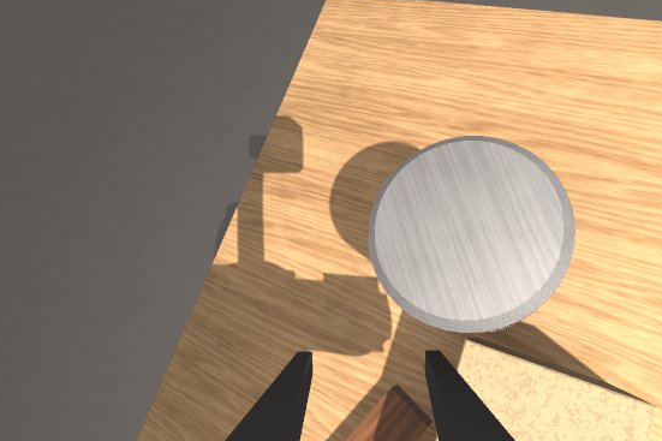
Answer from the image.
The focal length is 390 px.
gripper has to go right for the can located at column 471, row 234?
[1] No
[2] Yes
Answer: [2] Yes
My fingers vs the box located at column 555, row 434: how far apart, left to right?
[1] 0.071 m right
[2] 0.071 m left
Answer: [1] 0.071 m right
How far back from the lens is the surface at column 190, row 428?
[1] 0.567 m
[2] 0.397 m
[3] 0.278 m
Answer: [3] 0.278 m
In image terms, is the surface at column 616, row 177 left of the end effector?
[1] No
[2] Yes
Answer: [1] No
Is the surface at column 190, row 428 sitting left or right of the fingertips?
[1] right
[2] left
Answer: [2] left
